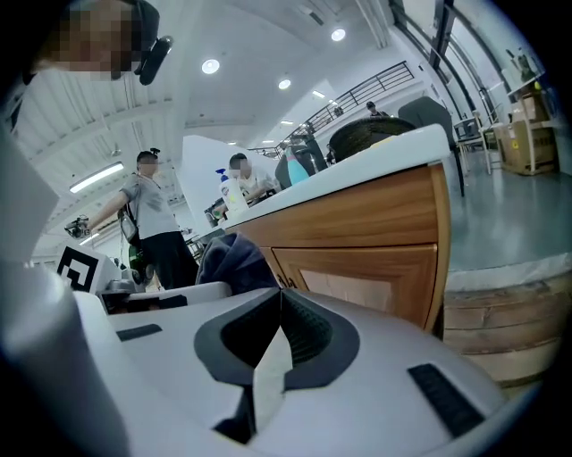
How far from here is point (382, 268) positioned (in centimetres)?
13.2

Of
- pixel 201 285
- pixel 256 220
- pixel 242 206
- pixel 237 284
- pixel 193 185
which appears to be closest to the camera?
pixel 201 285

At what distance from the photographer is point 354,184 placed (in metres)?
0.117

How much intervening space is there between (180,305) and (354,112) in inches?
245.66

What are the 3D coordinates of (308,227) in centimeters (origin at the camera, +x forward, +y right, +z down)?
(18.9, 3.6, 0.4)

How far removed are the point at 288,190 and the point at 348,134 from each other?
61.4cm

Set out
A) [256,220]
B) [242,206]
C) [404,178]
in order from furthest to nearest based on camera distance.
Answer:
[242,206] > [256,220] > [404,178]

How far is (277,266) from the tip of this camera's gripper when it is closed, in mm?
212

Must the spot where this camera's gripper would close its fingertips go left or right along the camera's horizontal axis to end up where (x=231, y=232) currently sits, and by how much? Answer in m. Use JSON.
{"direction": "left", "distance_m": 0.169}

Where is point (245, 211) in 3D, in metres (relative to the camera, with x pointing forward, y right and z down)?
(0.305, -0.088, -0.029)

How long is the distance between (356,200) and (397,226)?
4.8cm

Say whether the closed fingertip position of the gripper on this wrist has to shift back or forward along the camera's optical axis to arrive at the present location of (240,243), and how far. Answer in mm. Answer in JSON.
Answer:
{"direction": "forward", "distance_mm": 44}

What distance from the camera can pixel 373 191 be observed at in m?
0.111

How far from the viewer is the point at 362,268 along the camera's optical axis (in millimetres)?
151

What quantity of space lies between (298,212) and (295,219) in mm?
13

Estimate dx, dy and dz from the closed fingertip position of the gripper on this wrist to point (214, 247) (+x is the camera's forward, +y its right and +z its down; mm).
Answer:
(28, -67, -28)

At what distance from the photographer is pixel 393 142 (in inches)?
3.02

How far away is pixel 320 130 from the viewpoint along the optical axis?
4.904m

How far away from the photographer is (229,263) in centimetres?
13.8

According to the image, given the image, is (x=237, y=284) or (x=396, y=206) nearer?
(x=396, y=206)

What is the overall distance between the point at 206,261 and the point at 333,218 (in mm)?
153

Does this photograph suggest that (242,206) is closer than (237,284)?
No

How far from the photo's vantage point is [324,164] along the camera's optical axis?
463mm

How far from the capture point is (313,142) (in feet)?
1.477

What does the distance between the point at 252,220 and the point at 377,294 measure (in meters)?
0.271

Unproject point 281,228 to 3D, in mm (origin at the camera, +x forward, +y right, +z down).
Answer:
(235, -3, 6)

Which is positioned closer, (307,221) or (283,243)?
(307,221)
